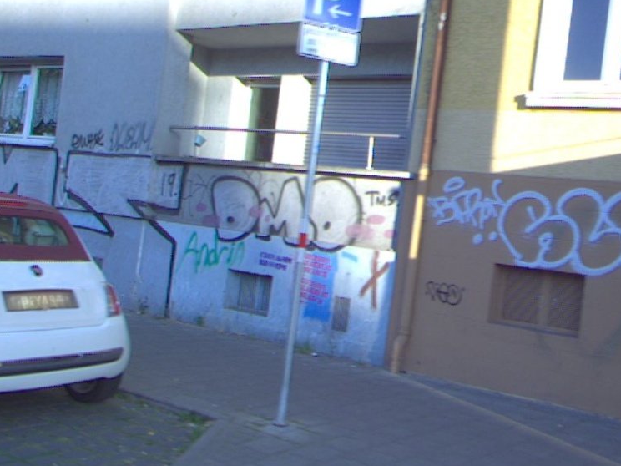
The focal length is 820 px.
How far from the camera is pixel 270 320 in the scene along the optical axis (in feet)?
33.2

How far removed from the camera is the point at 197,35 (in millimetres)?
11826

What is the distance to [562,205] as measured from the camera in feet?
25.4

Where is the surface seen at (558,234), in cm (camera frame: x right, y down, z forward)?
(240, 1, 773)

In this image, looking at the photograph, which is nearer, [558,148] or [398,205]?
[558,148]

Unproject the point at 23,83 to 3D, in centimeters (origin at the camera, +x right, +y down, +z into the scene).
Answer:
(-472, -239, 1490)

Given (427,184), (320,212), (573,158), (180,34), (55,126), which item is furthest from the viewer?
(55,126)

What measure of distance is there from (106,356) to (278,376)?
7.40 ft

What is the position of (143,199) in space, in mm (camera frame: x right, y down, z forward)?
(-2222, -434, 11768)

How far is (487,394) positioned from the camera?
26.1 ft

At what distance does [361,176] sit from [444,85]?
1373 mm

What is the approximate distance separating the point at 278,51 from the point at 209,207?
2.44m

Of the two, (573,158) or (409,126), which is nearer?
(573,158)

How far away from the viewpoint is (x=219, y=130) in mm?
12597

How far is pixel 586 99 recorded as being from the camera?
7.64m

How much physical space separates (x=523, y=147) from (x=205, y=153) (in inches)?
233

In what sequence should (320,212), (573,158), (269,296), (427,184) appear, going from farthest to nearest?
(269,296)
(320,212)
(427,184)
(573,158)

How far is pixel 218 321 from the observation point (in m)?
10.7

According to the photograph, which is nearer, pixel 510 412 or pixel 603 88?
pixel 510 412

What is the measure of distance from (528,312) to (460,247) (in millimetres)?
974

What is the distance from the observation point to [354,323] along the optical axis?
931cm

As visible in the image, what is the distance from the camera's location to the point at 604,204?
7.44 meters

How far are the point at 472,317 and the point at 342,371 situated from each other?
4.77ft
